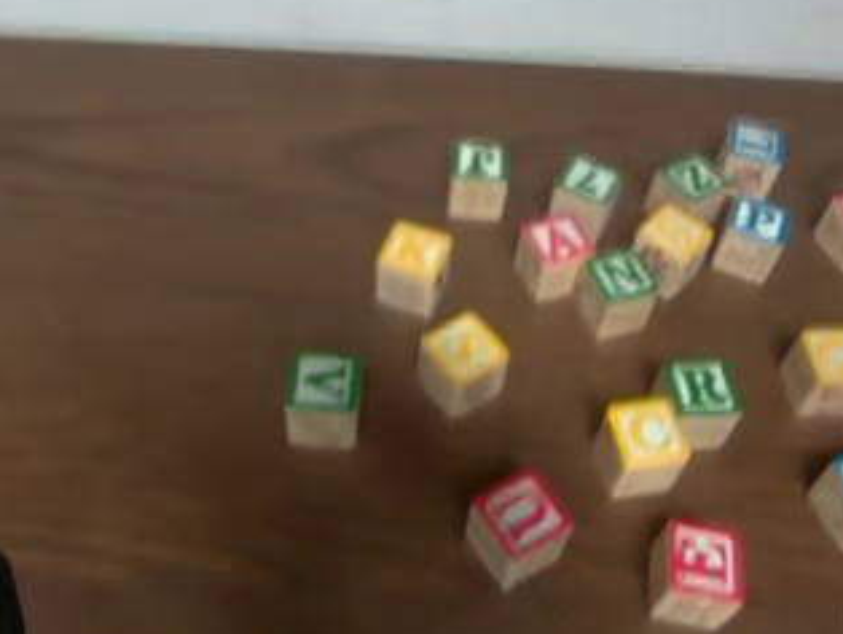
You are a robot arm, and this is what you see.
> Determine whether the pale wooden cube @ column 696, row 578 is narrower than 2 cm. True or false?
false
